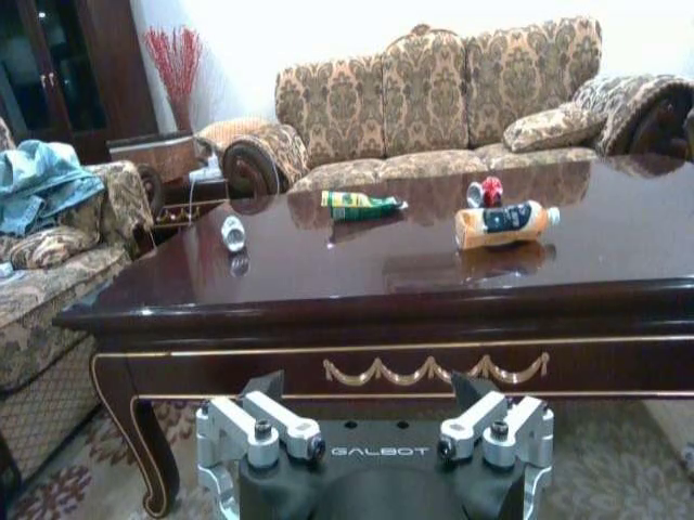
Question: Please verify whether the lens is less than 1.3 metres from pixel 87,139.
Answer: Nope

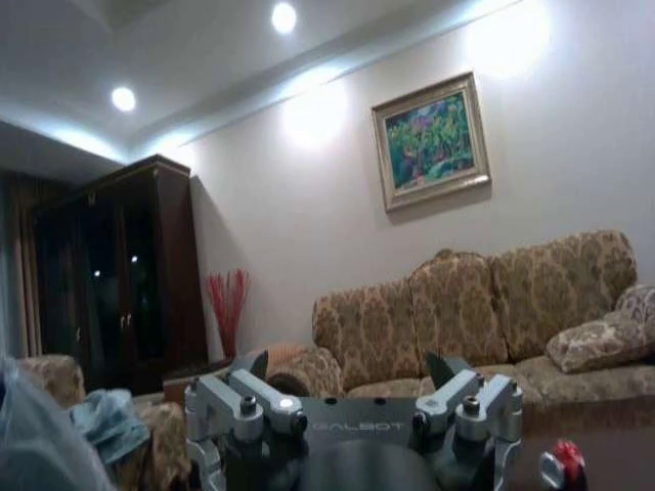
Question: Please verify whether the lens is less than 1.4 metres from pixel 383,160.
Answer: Nope

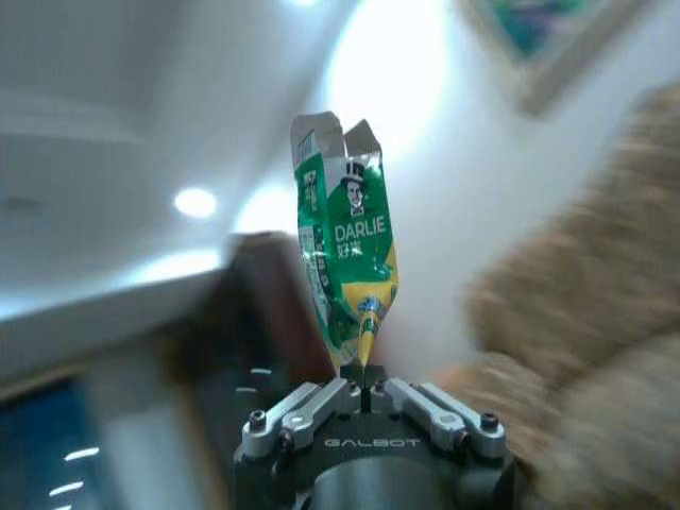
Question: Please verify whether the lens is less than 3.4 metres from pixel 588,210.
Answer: Yep

